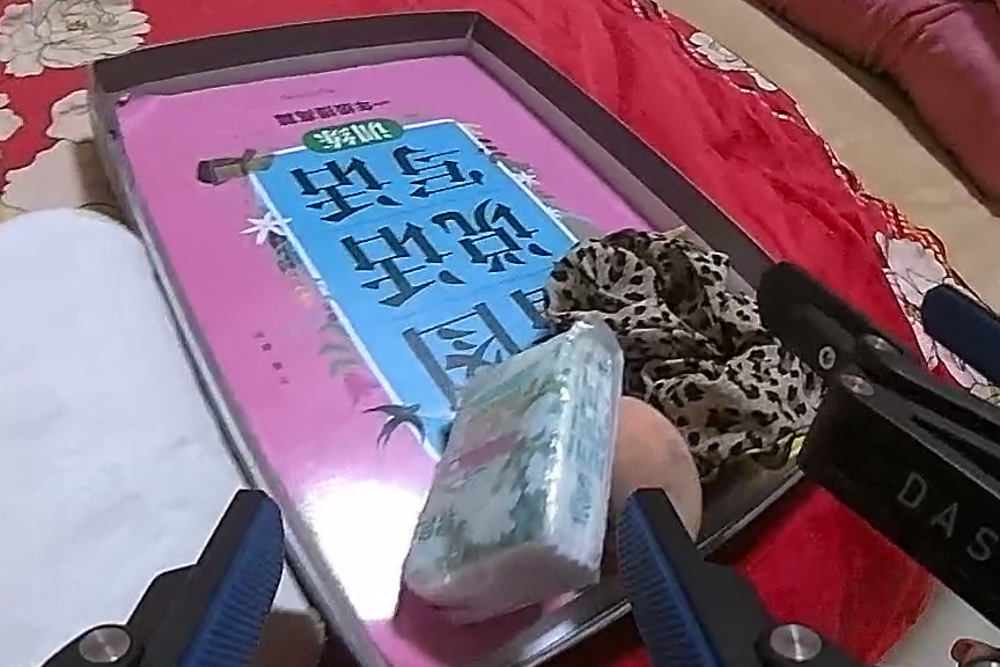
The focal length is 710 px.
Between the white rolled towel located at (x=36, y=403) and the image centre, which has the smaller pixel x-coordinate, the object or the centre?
The object
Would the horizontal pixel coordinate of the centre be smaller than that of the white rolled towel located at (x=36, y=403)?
No
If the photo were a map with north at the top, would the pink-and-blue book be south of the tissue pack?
No
